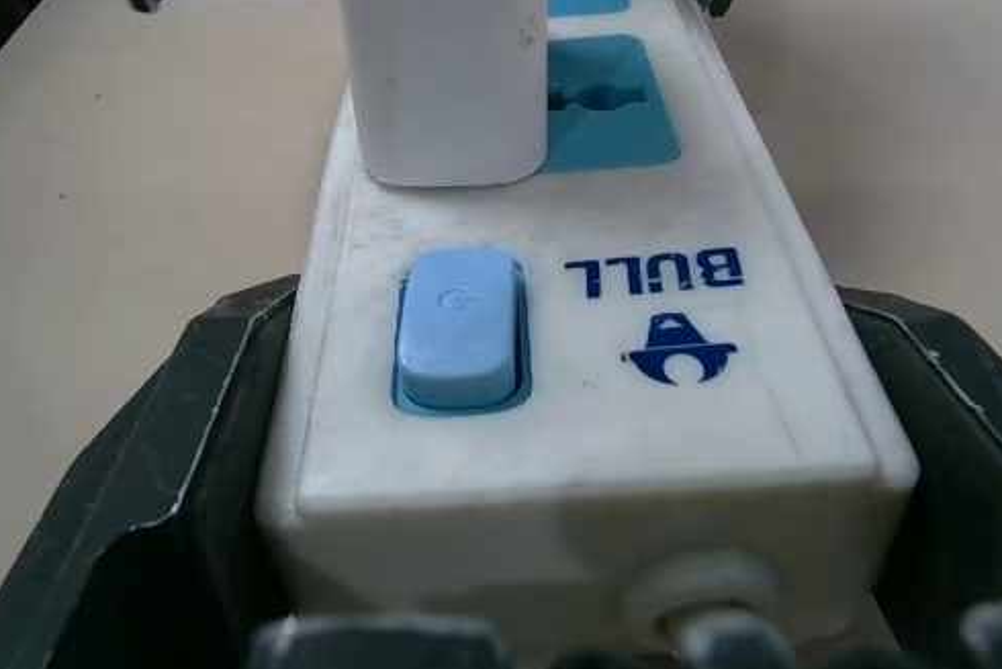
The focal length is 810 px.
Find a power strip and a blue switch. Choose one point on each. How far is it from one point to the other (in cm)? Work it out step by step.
Power strip: pixel (702, 451), depth ≈ 6.6 cm
Blue switch: pixel (463, 305), depth ≈ 7.4 cm
Gap in the image plane ≈ 2.3 cm
Depth gap = 7.4 − 6.6 = 0.8 cm
Straight-line distance = √(gap in the image plane² + depth gap²) = √(2.3² + 0.8²) = 2.4 cm
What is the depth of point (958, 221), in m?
0.14
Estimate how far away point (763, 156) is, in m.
0.10
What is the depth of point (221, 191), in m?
0.16
